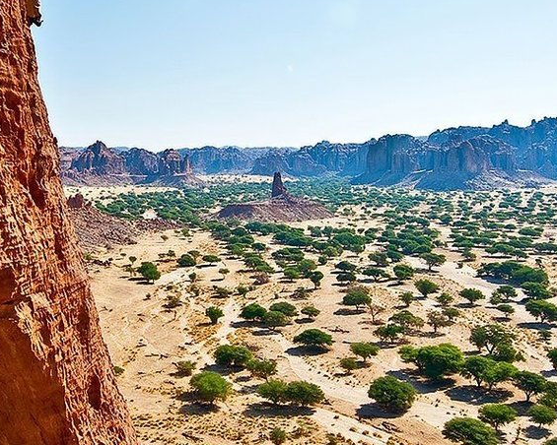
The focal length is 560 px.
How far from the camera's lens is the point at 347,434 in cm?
3658

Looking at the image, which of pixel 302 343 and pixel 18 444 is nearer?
pixel 18 444

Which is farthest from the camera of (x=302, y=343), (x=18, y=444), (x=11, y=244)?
(x=302, y=343)

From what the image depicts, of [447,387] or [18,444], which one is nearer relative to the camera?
[18,444]

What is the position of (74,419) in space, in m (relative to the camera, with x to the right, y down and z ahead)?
(-3.29, 3.09, 8.77)

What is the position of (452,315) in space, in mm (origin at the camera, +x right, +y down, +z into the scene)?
(17079, 9112, 64122)

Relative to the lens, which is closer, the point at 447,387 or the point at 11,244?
the point at 11,244

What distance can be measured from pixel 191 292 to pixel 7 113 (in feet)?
209

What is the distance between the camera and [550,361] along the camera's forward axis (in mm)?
54880

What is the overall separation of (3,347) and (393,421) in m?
35.8

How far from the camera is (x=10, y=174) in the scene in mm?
7247

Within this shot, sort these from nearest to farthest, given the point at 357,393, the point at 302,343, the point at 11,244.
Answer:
the point at 11,244 < the point at 357,393 < the point at 302,343

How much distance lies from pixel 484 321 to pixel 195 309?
30.9 m

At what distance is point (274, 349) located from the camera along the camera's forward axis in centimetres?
5255

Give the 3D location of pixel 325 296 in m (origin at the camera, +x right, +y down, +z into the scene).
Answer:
(4.93, 8.65, 72.36)

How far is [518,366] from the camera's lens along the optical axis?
53.0 meters

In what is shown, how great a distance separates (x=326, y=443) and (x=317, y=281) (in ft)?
142

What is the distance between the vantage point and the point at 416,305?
231 feet

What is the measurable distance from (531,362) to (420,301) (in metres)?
18.5

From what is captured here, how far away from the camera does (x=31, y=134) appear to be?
7.61m

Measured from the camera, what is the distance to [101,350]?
9578mm

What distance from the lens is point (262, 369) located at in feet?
147

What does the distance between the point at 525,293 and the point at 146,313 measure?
161 ft
